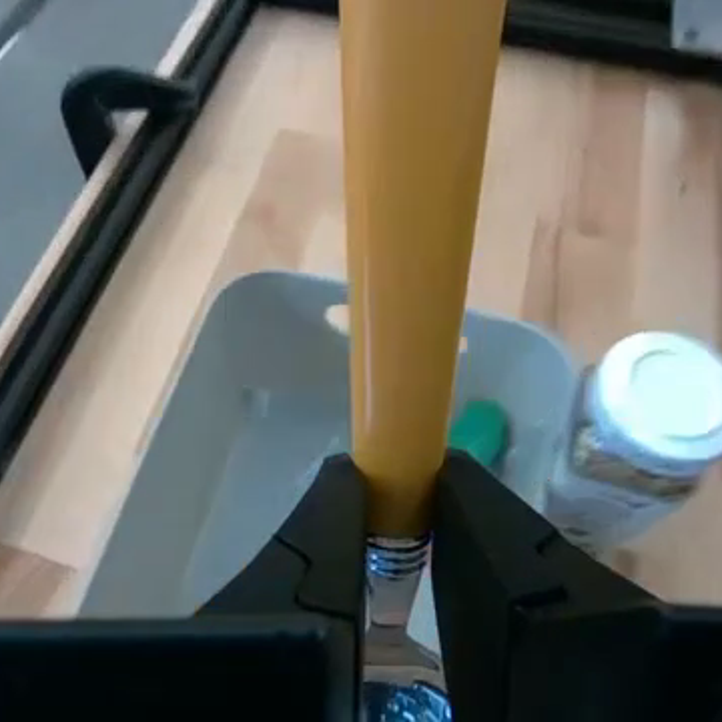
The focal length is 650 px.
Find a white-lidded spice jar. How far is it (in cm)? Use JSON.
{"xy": [664, 398], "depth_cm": 19.5}
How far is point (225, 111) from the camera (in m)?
0.409
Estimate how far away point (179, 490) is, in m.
0.269
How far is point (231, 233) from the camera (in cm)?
36.3
